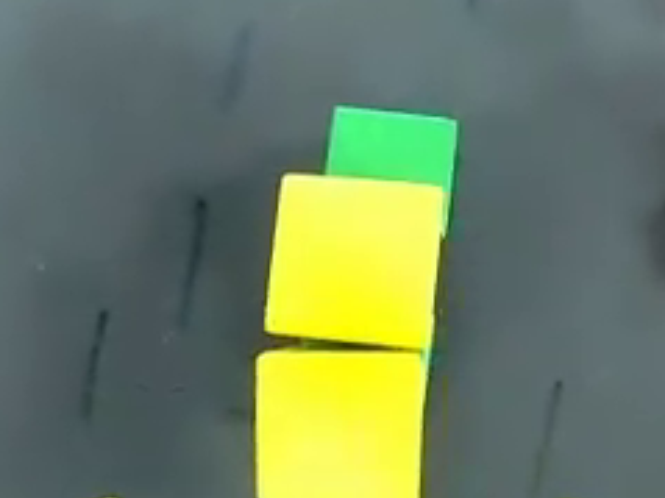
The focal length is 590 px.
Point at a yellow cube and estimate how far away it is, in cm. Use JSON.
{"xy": [354, 243], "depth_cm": 10.7}
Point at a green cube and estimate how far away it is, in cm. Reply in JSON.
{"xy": [374, 146], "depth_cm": 13.7}
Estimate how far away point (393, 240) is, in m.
0.11
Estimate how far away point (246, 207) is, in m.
0.20
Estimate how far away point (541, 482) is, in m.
0.18
